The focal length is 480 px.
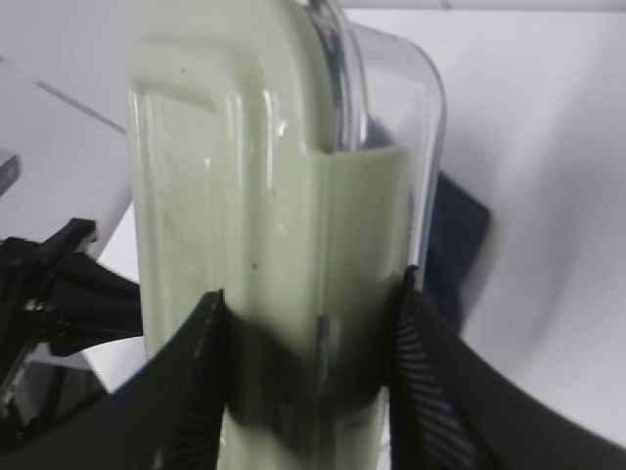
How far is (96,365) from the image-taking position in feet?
2.281

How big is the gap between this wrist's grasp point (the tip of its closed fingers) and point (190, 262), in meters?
0.039

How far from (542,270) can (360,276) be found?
32.0 cm

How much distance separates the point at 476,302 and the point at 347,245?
330 mm

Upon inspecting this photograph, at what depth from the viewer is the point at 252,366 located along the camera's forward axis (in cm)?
10.4

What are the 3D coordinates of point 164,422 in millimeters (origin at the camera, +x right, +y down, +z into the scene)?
(-21, 28, 66)

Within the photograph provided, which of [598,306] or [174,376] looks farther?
[598,306]

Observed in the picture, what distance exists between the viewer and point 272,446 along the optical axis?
0.349 ft

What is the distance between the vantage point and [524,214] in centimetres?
39.5

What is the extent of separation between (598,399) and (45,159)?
76.0 centimetres

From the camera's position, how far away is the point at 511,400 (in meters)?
0.072

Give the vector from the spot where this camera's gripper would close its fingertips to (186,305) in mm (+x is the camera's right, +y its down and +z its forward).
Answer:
(-37, 1, 21)

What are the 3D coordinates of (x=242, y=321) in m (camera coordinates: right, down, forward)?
(-0.016, 0.022, 0.103)

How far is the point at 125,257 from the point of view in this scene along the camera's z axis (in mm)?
770

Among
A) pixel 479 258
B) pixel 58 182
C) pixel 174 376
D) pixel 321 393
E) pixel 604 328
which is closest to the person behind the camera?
pixel 174 376

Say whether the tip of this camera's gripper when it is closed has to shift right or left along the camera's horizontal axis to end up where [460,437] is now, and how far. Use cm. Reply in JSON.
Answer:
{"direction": "right", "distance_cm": 2.0}

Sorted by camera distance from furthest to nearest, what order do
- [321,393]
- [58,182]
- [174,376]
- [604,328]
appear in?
1. [58,182]
2. [604,328]
3. [321,393]
4. [174,376]

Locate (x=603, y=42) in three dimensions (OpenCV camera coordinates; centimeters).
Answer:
(24.7, -15.0, 41.4)

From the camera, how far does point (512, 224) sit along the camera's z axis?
0.398 metres

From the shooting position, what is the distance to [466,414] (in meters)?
0.068

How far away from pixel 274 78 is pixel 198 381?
5.5 centimetres

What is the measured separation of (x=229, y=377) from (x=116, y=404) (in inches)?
1.31

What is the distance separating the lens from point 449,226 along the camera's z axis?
1.379 feet

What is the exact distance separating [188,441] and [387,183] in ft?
0.182

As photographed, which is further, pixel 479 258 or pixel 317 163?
pixel 479 258

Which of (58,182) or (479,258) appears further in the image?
(58,182)

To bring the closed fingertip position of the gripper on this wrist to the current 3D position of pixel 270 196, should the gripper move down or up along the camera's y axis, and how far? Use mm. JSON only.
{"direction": "up", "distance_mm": 30}
